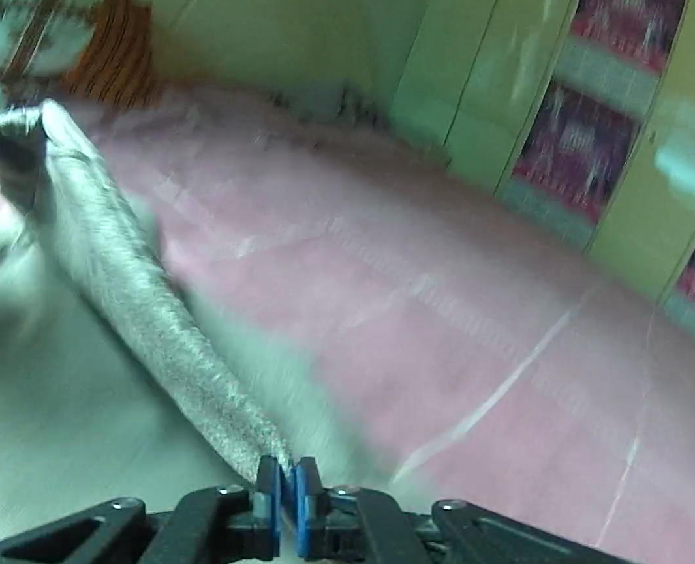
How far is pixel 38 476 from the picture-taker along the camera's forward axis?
21.8cm

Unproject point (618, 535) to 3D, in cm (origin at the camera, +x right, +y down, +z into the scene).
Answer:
(24.8, 21.0, 34.2)

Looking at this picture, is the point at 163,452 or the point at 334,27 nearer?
the point at 163,452

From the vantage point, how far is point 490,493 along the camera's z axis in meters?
0.348

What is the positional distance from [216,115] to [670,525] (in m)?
1.113

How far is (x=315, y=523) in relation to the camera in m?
0.093

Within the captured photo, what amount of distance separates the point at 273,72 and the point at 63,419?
1.419m

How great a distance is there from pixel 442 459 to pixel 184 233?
1.234ft

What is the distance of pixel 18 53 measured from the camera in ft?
2.330

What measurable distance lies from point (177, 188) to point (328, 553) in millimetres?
638

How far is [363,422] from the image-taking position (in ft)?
1.212

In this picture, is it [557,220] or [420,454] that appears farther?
[557,220]

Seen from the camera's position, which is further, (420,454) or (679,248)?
(679,248)

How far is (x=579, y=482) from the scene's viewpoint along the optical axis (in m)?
0.399

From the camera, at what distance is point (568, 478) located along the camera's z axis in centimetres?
39.9

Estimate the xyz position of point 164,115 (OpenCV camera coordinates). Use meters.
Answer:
(-0.369, -0.361, 0.931)

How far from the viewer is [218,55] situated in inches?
50.02

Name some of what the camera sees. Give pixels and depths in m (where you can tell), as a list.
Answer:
- waistband (143, 275)
- pants (51, 393): 0.267 m
